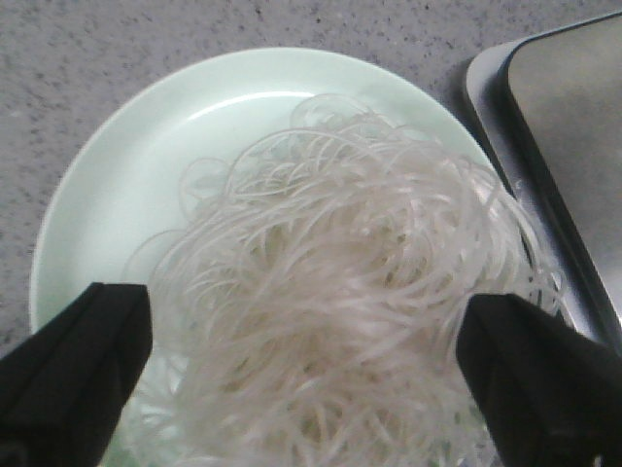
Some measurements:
distance between the surface at (345,316) and the surface at (523,364): 6 centimetres
distance camera to the surface at (345,316): 14 centimetres
the surface at (581,326) camera distance: 19 centimetres
distance camera to the surface at (523,364): 8 centimetres
depth to the surface at (277,136): 21 centimetres
the surface at (253,305) or the surface at (535,355) farther away: the surface at (253,305)
the surface at (566,414) observed depth: 7 centimetres
